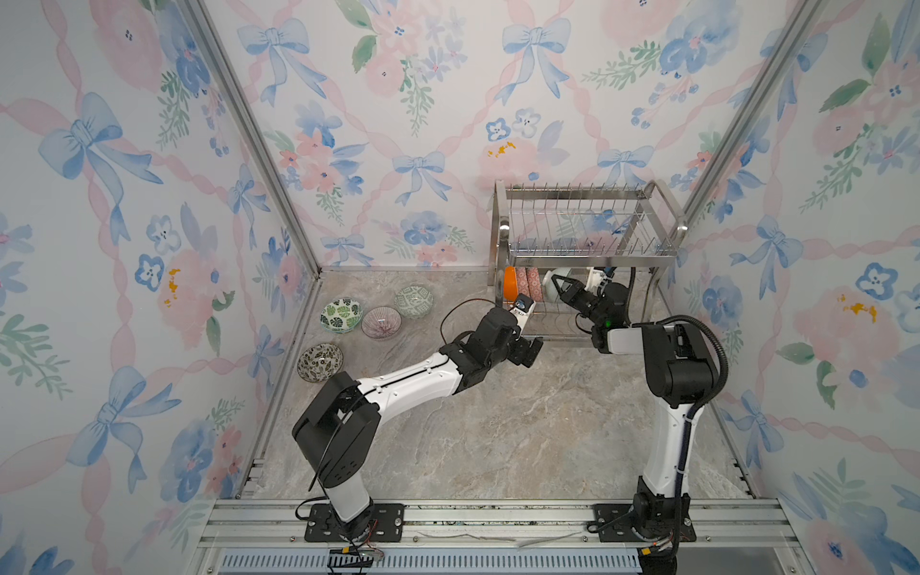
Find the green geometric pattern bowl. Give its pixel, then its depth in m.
(411, 301), 1.118 m
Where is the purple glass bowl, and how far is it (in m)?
(381, 322), 1.066 m
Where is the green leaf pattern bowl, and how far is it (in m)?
(340, 315), 1.084 m
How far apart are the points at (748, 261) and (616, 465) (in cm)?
58.8
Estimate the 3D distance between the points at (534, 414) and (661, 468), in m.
0.326
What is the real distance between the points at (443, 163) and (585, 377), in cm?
70.5
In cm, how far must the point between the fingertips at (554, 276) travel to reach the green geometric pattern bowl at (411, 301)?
43.8
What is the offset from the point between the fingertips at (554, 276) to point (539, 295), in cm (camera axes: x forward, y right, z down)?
3.2, -3.4, 5.2
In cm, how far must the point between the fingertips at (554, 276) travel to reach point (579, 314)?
13.3
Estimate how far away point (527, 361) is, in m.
0.776
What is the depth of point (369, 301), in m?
1.143
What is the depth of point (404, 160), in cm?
97.8
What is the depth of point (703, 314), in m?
1.039
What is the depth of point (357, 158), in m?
0.969
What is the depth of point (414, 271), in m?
1.233
